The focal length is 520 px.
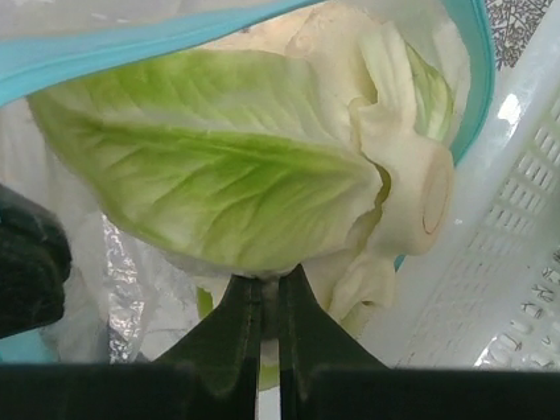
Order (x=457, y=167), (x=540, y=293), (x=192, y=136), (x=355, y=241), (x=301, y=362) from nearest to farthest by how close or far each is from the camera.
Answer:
(x=301, y=362)
(x=192, y=136)
(x=355, y=241)
(x=457, y=167)
(x=540, y=293)

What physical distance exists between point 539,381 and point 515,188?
16.6cm

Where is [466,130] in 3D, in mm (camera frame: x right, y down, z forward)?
(58, -25, 161)

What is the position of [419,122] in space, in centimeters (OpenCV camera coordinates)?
(3.6, -2.3, 13.4)

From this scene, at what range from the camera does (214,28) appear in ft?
0.304

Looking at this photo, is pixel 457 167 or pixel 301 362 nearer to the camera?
pixel 301 362

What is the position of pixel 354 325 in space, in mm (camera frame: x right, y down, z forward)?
(20, 32, 143)

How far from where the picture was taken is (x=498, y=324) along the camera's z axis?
253 millimetres

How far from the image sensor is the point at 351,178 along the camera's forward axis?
0.121 m

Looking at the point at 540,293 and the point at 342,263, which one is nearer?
the point at 342,263

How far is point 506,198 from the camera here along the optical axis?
182 millimetres

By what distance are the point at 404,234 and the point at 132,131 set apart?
71 millimetres

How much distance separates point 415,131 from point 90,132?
0.078 m

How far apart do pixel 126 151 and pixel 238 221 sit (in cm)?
2.8

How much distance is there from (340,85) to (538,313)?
183 mm

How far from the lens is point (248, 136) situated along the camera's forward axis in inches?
4.26

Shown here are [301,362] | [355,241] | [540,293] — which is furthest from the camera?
[540,293]

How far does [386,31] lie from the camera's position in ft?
0.424

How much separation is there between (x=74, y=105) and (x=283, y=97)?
44mm

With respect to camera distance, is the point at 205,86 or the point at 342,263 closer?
the point at 205,86

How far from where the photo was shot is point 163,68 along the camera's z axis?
0.110 meters

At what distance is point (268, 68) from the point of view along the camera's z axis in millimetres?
114

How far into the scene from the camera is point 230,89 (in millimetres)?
111
